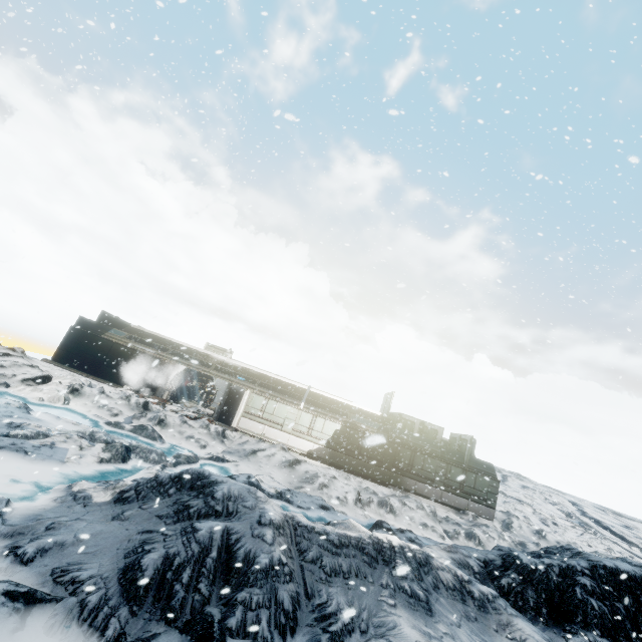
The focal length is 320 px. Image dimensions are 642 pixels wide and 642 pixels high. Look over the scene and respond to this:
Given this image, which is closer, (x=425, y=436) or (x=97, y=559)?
(x=97, y=559)

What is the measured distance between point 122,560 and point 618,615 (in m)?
12.8

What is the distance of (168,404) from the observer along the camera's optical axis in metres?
21.8

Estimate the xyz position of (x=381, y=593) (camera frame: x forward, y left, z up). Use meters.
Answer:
(6.26, -1.18, -5.31)

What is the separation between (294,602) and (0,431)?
10.1m

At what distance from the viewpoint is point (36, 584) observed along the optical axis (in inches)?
188

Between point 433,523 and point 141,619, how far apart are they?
16.9 meters

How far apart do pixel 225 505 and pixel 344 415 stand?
2279 centimetres

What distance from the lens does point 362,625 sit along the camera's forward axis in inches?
214

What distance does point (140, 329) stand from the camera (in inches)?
1065

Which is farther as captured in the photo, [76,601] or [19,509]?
[19,509]

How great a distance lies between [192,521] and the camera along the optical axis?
657cm

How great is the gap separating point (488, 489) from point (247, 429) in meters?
16.7

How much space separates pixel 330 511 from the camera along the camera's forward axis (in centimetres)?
1423

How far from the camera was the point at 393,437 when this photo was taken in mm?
21797

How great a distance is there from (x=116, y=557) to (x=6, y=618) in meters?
1.49

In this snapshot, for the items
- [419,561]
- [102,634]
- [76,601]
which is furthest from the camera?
[419,561]

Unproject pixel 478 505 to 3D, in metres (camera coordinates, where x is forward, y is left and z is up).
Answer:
(21.22, -10.44, -12.17)

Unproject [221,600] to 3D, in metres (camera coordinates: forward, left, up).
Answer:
(5.09, 1.58, -4.43)

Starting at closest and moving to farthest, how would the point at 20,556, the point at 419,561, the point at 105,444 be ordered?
1. the point at 20,556
2. the point at 419,561
3. the point at 105,444

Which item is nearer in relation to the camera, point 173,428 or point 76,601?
point 76,601

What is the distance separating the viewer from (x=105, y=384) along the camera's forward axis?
21.9 meters

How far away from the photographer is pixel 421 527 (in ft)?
54.0
